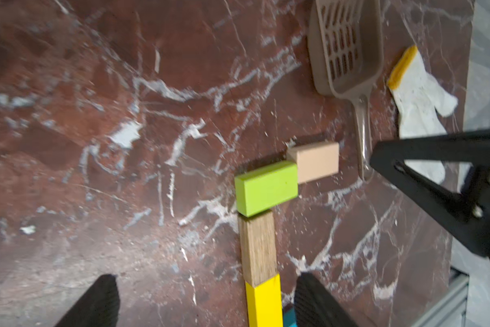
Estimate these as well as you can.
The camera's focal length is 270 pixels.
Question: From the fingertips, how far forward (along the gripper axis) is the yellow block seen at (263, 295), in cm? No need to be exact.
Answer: 10 centimetres

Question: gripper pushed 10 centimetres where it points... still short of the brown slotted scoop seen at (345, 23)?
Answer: Yes

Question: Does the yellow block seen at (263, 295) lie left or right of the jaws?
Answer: Right

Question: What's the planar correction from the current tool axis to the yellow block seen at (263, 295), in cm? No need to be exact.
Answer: 5 centimetres to the right, then 15 centimetres down

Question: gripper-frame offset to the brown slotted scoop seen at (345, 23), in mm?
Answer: 143 millimetres to the right, then 56 millimetres up, then 236 millimetres forward

